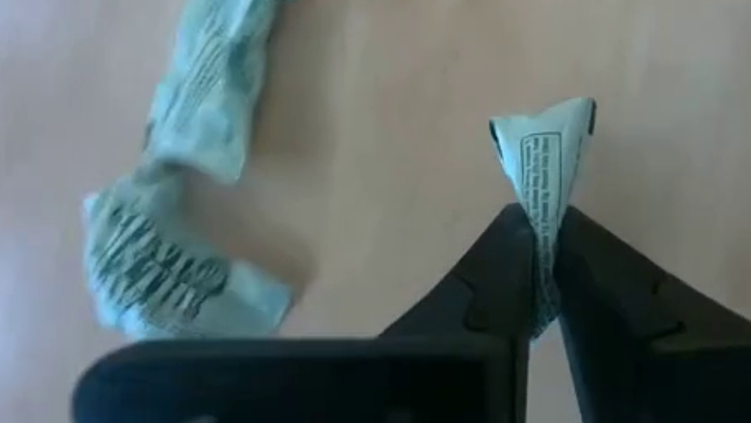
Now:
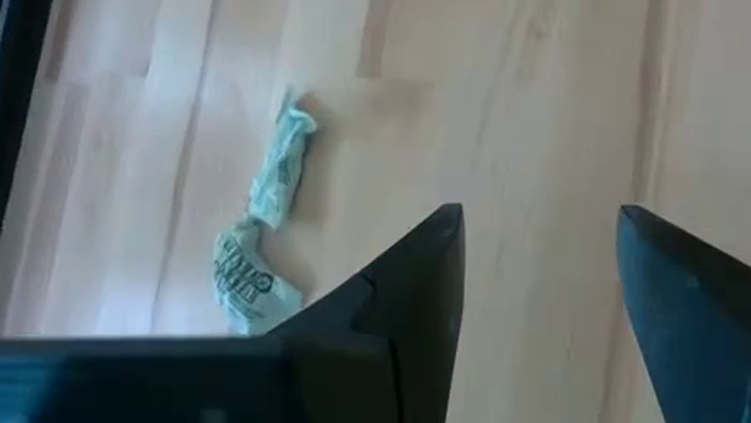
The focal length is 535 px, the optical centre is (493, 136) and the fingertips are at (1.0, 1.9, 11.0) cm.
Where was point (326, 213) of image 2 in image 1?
[325, 139]
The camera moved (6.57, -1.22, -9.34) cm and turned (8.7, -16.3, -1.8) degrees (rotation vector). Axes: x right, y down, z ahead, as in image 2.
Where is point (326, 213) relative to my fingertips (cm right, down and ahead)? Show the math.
Match in image 1: (325, 139)
Lens distortion: small
Without the rotation = (325, 139) rotated by (-8.7, 16.3, 1.8) degrees = (480, 217)
Parallax in x = 480 - 326 = 154 px
Pixels from centre = 480 - 493 = -13 px
Depth = (focal length * move right - pixels from centre * move ahead) / parallax = (535 * 6.57 - (-13) * (-9.34)) / 154 = (3514.95 - 121.42) / 154 = 3393.53 / 154 = 22.0 cm
Right of the camera = (x - centre x) * depth / focal length = (326 - 493) * 22.0 / 535 = -6.9 cm
Down from the camera = (y - centre y) * depth / focal length = (213 - 136) * 22.0 / 535 = 3.2 cm
Offset = (right, down, depth) - fingertips = (-6.9, 3.2, 22.0) - (1.0, 1.9, 11.0) = (-7.9, 1.3, 11.0) cm
Between the fingers? no
